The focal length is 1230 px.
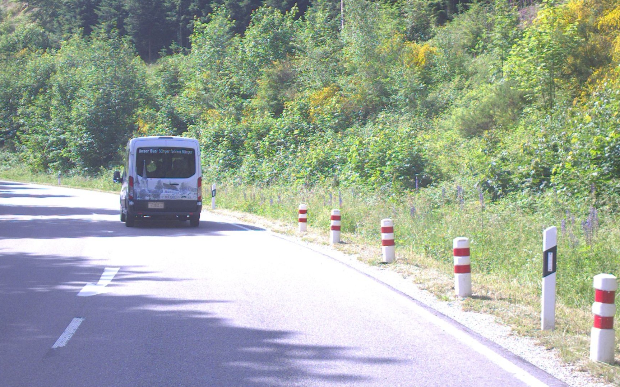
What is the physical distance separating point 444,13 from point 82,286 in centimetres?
5621

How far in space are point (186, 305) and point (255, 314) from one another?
44.1 inches

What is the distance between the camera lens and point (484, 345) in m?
11.1

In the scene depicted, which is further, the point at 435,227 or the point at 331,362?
the point at 435,227

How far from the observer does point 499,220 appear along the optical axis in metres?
24.2

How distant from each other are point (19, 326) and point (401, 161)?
23.4 metres

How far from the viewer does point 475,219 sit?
23734mm

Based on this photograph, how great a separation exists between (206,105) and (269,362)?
223 ft

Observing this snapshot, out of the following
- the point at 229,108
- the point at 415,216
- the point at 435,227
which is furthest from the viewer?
the point at 229,108

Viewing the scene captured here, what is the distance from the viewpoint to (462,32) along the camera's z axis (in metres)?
65.6

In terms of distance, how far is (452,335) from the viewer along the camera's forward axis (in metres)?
11.7

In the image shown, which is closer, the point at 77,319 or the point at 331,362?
the point at 331,362

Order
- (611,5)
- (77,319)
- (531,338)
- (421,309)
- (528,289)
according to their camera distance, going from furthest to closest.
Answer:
(611,5) → (528,289) → (421,309) → (77,319) → (531,338)

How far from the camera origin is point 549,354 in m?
10.7

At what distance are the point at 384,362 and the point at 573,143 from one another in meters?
16.4

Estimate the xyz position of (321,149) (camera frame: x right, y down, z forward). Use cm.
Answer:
(48, -187, 5216)

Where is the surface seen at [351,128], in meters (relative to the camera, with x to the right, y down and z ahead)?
(1.88, -2.93, 55.57)

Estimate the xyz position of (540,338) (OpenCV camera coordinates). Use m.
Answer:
(2.14, 1.33, 11.43)

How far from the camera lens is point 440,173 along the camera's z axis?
35.1m

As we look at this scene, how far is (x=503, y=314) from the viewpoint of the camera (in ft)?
43.7

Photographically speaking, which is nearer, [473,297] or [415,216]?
[473,297]

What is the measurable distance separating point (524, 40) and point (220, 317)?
37072 mm

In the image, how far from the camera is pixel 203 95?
253ft
